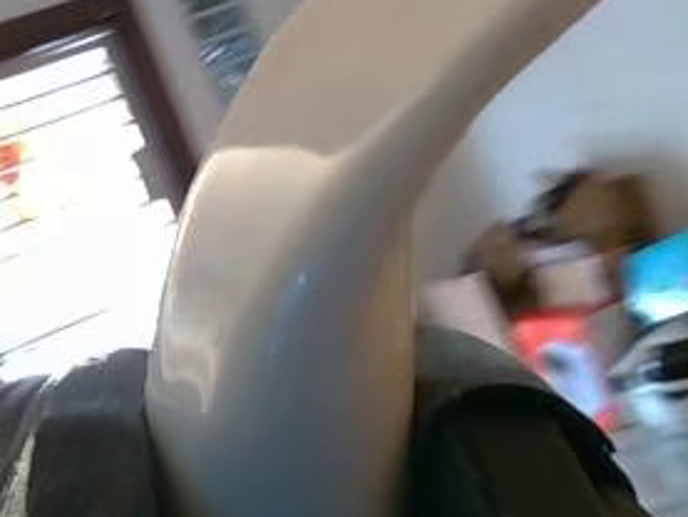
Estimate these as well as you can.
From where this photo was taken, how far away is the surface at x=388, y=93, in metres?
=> 0.069m
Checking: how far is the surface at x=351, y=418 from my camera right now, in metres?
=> 0.068m
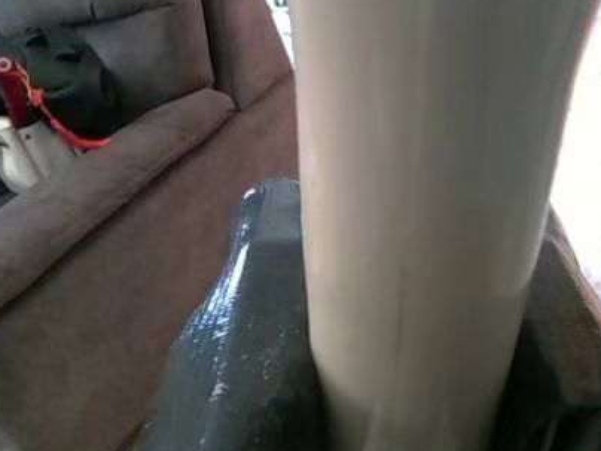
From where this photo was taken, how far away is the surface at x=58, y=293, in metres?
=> 0.923m
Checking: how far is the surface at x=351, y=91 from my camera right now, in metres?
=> 0.064m
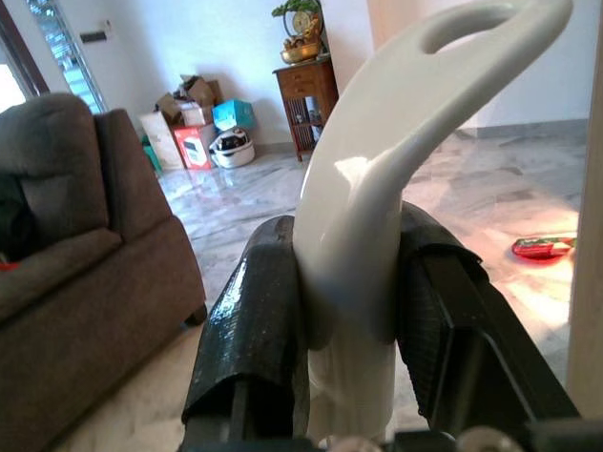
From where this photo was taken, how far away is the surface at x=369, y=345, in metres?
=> 0.080m
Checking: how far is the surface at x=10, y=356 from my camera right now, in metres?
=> 0.877m
